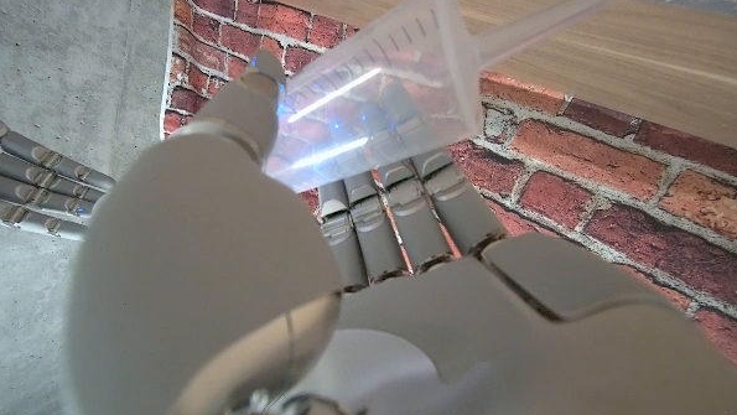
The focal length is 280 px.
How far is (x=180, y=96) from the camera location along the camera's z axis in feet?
2.611

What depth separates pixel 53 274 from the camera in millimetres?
764

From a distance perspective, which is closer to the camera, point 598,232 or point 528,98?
point 598,232

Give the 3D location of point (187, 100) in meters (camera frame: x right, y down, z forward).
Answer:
(-0.555, -0.299, 0.816)

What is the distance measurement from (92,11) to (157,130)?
30.0cm

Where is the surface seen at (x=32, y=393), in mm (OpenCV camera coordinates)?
(-1114, 566, 832)

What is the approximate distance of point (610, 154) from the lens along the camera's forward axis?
1.394 feet

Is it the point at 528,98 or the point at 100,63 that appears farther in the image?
the point at 100,63

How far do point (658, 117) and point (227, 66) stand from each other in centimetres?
93.6

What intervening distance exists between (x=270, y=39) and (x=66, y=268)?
0.892 m

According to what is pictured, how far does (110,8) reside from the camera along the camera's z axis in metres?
0.647

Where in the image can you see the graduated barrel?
(383,96)

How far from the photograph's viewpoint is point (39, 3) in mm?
550

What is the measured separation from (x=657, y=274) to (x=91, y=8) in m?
1.178

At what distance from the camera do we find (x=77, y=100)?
65.9 cm

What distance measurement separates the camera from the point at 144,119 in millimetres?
802

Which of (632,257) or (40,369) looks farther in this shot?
(40,369)

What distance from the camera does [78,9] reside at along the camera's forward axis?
602mm
